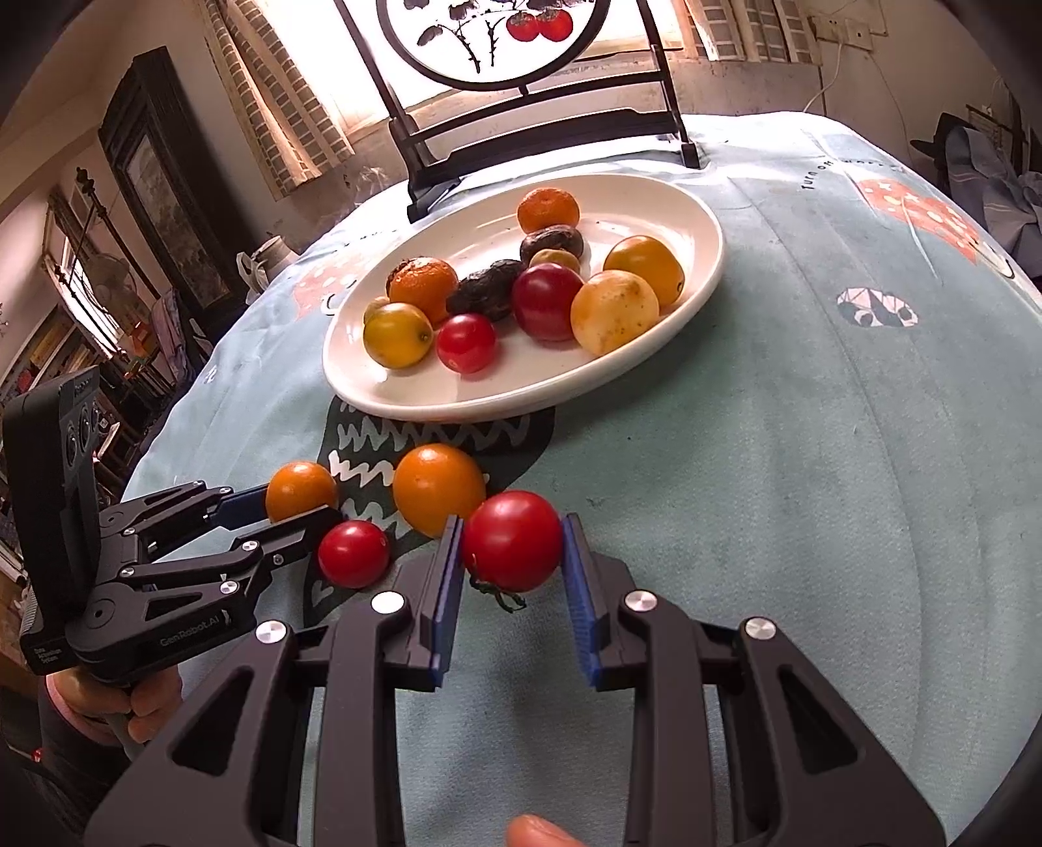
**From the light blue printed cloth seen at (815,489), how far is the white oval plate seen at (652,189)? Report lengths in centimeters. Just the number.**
22.7

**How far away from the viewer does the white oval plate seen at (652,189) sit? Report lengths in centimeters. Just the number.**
23.5

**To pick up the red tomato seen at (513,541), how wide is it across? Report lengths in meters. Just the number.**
0.033

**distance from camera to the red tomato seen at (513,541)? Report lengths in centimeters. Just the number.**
10.3

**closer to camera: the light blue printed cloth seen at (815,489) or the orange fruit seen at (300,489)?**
light blue printed cloth

